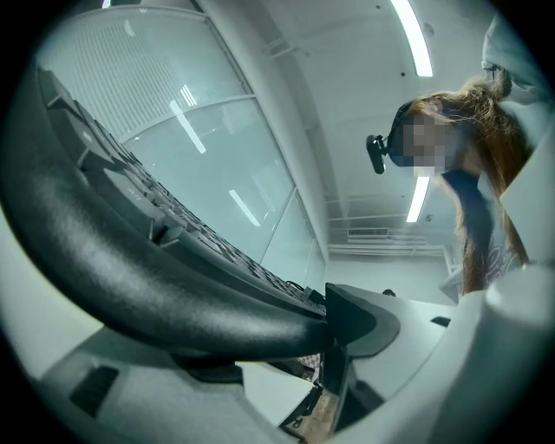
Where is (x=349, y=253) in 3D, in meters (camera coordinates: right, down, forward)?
(1.613, 0.739, 2.816)

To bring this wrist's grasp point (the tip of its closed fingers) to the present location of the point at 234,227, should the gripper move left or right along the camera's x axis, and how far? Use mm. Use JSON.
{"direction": "left", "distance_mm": 289}

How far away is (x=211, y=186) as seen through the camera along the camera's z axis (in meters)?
0.637

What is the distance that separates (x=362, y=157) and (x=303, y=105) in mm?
1249

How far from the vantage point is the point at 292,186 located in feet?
4.855

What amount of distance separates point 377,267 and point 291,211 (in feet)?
8.979

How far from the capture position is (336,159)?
6.669 ft

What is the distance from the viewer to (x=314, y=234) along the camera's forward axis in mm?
2175

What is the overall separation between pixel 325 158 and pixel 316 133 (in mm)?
481

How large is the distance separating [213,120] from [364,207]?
2.959 metres

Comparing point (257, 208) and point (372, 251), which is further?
point (372, 251)

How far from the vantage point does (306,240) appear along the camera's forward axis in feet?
6.078

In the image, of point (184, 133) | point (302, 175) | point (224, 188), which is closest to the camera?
point (184, 133)

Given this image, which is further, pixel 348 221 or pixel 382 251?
pixel 348 221

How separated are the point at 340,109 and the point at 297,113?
2.071ft

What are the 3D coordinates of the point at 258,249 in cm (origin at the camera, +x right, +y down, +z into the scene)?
(-16.3, 20.5, 96.4)

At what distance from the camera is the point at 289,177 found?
1.411 m

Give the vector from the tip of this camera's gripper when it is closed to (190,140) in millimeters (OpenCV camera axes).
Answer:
(-451, -453, 400)

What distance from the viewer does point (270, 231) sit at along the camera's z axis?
1096 mm

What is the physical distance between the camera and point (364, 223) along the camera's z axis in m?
2.845

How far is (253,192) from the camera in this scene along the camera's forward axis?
92.6 cm

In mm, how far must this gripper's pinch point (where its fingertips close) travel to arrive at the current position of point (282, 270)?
1216

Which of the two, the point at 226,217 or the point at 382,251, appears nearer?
the point at 226,217

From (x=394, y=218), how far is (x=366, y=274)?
1433mm

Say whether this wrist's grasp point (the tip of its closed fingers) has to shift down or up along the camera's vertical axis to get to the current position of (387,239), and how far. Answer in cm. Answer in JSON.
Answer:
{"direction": "down", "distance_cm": 33.1}

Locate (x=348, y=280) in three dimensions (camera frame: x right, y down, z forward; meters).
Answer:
(1.525, 1.326, 2.641)

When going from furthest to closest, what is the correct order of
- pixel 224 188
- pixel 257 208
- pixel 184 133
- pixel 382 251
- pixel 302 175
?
pixel 382 251
pixel 302 175
pixel 257 208
pixel 224 188
pixel 184 133
